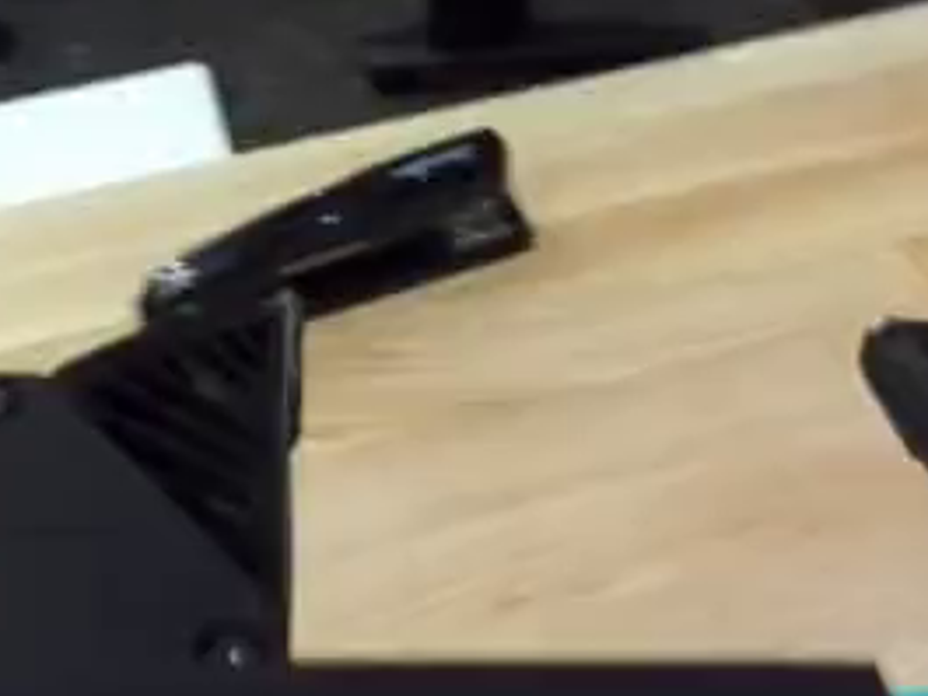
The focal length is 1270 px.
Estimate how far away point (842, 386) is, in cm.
53.0
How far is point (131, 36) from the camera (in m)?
1.97
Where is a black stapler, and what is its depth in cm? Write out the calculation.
Location: (421, 218)
Endpoints: (140, 304), (507, 189)
Size in pixels = √((507 - 140)² + (304 - 189)²) = 385 px
Real size ≈ 17.0 cm
Distance = focal length · real size / size in pixels = 1270 · 17.0 / 385 = 56.1 cm
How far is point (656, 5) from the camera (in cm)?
190.2
